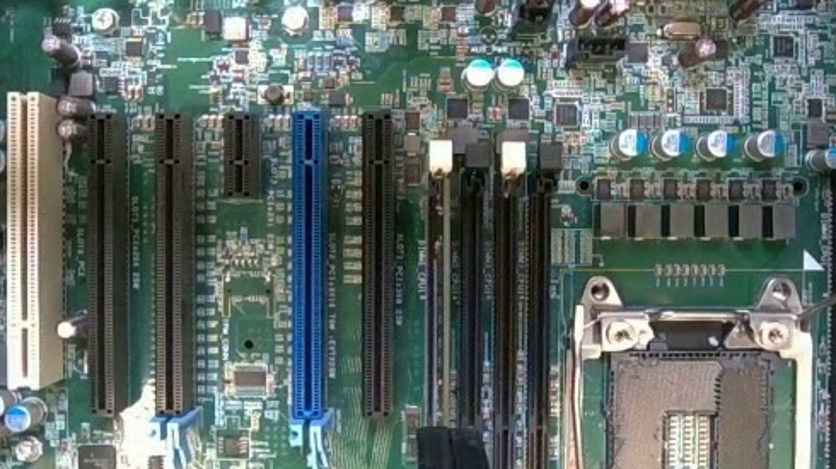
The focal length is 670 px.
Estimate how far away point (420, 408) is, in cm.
20.6
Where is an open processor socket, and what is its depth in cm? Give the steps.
Position in the image: (690, 423)
Endpoints: (606, 421), (812, 417)
Span in the image = sqrt((812 - 606)^2 + (421 - 417)^2) = 206 px
True span: about 6.5 cm
Distance = focal length * true span / span in the image = 670 * 6.5 / 206 = 21.1 cm
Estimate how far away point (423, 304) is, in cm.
20.6
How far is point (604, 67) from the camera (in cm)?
20.5
